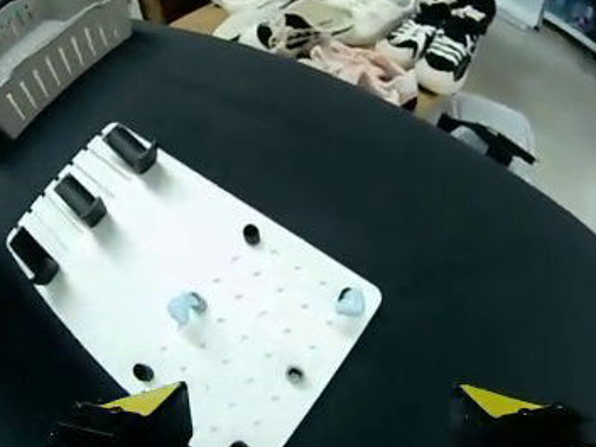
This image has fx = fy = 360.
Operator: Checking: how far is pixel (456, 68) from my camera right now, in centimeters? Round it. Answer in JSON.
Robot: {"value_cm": 67}
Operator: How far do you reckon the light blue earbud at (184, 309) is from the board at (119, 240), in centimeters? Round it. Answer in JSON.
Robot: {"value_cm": 10}
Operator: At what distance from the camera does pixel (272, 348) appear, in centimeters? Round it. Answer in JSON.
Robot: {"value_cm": 22}
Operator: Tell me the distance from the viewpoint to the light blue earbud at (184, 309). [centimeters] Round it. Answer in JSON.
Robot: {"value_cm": 20}
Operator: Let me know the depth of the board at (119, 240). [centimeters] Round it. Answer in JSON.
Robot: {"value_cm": 25}
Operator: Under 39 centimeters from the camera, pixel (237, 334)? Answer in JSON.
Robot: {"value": true}
